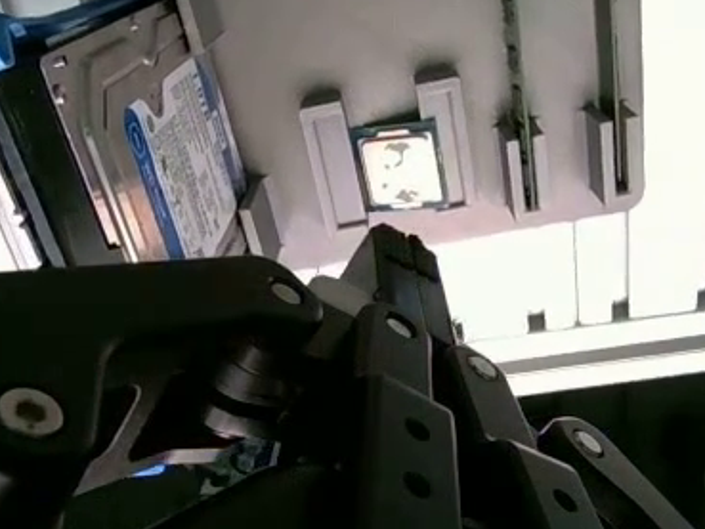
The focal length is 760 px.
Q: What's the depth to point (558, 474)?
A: 10.0 centimeters.
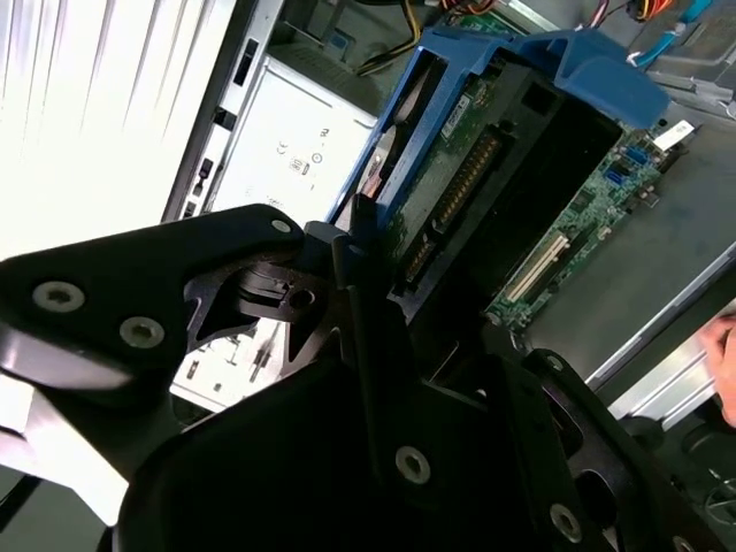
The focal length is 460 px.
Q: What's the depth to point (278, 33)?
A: 26.2 centimeters.
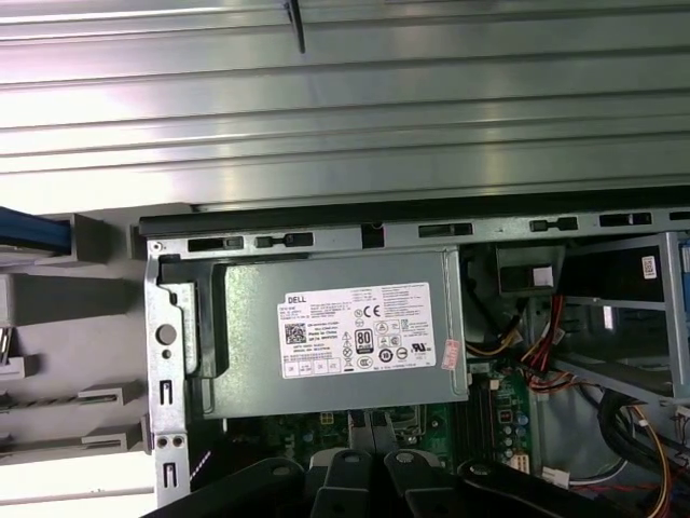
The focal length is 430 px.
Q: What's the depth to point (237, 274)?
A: 21.4 centimeters.
